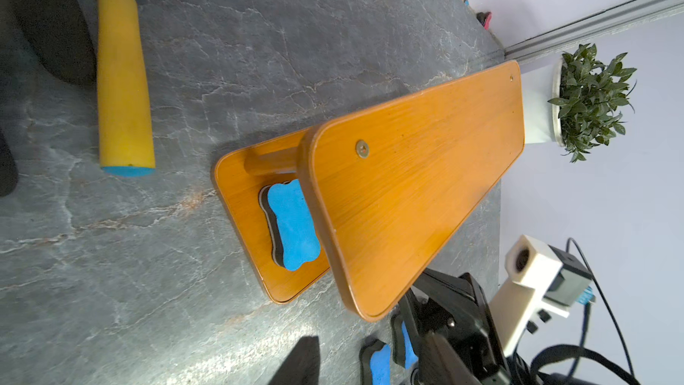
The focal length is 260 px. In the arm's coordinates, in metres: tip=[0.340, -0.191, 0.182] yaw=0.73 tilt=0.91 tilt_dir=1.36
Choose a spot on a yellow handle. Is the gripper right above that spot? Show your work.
Yellow handle: pixel (124, 90)
Going straight down, the gripper lands at: (223, 272)
Error right in the picture: about -0.061 m
Error up in the picture: about 0.113 m
Picture right, in the arm's axes = (cos(yaw), sin(yaw)) = (cos(0.73), sin(0.73)) = (0.745, 0.667)
Picture up, in the arm's axes = (-sin(yaw), cos(yaw)) = (-0.667, 0.745)
Move = error right * picture right + error up * picture up = -0.061 * (0.745, 0.667) + 0.113 * (-0.667, 0.745) = (-0.121, 0.043) m
Target = tip + move = (0.340, -0.191) + (-0.121, 0.043) = (0.219, -0.148) m
Length of the move = sqrt((-0.121)^2 + 0.043^2) = 0.128 m
Lined up (within 0.02 m)? 0.128 >= 0.02, so no
